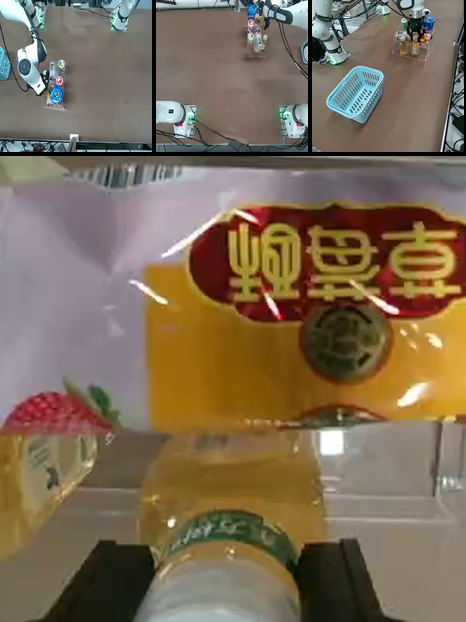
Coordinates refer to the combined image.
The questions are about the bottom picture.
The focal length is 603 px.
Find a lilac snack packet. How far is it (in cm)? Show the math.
Location: (323, 316)
Edge pixels: (317, 172), (320, 426)
Size in the image = √((320 − 317)² + (426 − 172)²) = 254 px
Actual size ≈ 5.4 cm
Depth = focal length × actual size / size in the image = 603 × 5.4 / 254 = 12.8 cm
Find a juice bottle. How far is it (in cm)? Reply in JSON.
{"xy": [223, 612], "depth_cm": 10.7}
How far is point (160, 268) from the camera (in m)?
0.12
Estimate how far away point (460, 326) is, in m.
0.12
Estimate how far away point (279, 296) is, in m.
0.12
